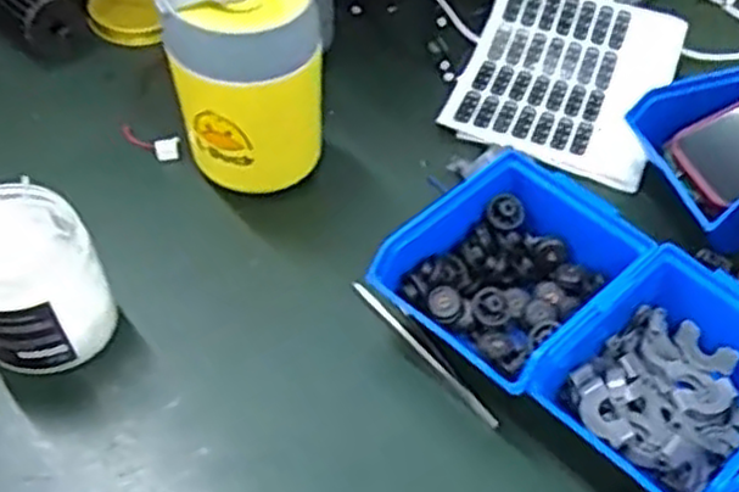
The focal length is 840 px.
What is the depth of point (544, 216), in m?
0.486
